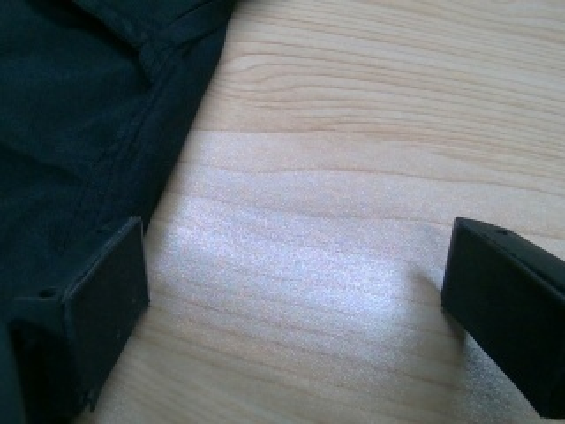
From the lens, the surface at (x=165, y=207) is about 11.5 cm away.
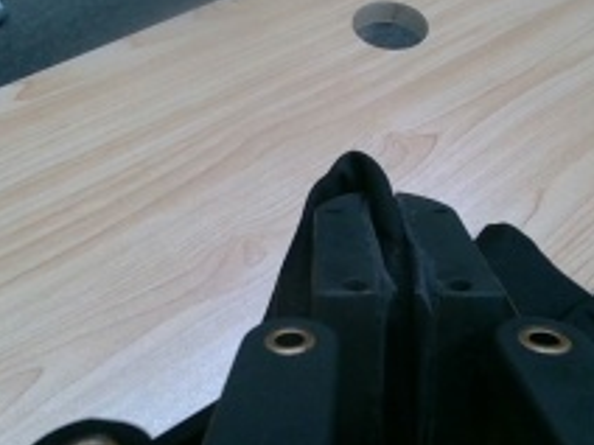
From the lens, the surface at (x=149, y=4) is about 137.4 cm away.
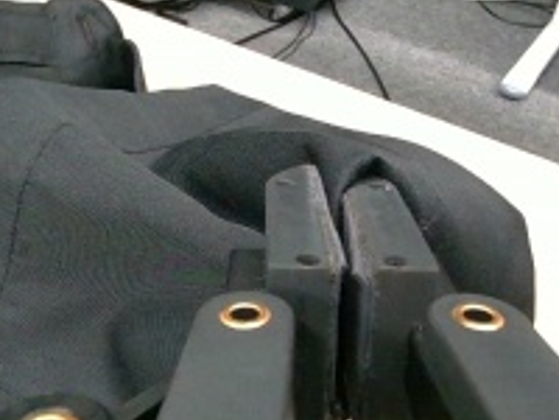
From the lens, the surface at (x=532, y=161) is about 45.6 cm away.
